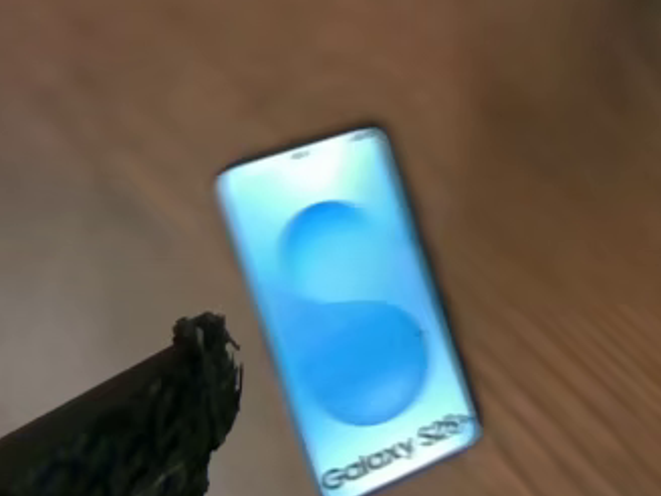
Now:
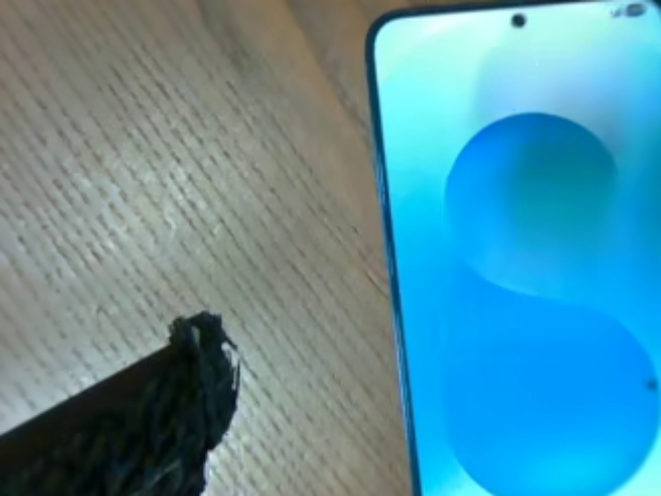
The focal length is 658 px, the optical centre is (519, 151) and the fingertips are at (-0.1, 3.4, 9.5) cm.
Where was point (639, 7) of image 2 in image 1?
[366, 134]
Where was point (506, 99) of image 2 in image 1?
[305, 197]
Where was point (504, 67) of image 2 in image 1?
[299, 180]
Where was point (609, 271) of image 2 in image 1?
[381, 276]
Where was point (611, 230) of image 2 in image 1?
[377, 254]
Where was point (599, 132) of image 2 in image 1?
[361, 203]
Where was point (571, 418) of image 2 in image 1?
[379, 367]
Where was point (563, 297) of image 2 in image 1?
[359, 297]
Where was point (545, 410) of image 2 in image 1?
[363, 366]
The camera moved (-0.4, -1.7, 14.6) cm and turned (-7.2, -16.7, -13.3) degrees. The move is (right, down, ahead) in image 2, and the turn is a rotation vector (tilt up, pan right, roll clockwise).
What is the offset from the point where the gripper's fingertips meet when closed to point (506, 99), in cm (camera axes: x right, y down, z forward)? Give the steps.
Match in image 1: (305, 197)
Lens distortion: small, but the parallax is too slight for a reliable depth
Depth by eye: about 16.4 cm
Right of the camera = (x - centre x) * depth / focal length = (506 - 519) * 16.4 / 658 = -0.3 cm
Down from the camera = (y - centre y) * depth / focal length = (99 - 151) * 16.4 / 658 = -1.3 cm
Offset = (right, down, depth) - fingertips = (-0.3, -1.3, 16.4) - (-0.1, 3.4, 9.5) = (-0.2, -4.7, 6.9) cm
Would the fingertips close on that exact spot? no
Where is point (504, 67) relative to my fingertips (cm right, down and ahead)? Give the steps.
Match in image 1: (299, 180)
Lens distortion: small
Without the rotation = (299, 180) rotated by (7.2, 16.7, 13.3) degrees = (505, 70)
Shift in y = 70 - 67 = 3 px, too small to triangulate
Depth by eye: about 16.4 cm
Right of the camera = (x - centre x) * depth / focal length = (504 - 519) * 16.4 / 658 = -0.4 cm
Down from the camera = (y - centre y) * depth / focal length = (67 - 151) * 16.4 / 658 = -2.1 cm
Offset = (right, down, depth) - fingertips = (-0.4, -2.1, 16.4) - (-0.1, 3.4, 9.5) = (-0.3, -5.5, 6.9) cm
Would the fingertips close on that exact spot? no
